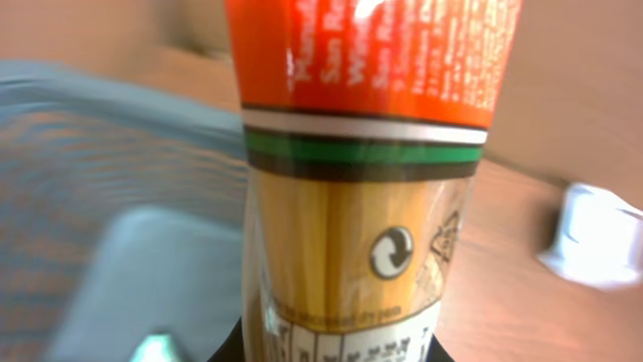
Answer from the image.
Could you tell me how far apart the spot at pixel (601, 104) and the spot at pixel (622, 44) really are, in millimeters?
96 mm
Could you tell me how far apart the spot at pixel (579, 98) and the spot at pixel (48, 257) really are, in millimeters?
716 mm
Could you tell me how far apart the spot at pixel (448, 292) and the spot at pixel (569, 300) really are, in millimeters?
206 mm
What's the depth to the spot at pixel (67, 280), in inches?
16.4 in
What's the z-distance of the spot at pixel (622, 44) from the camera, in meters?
0.367 m
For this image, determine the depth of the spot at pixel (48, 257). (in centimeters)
39.1 cm
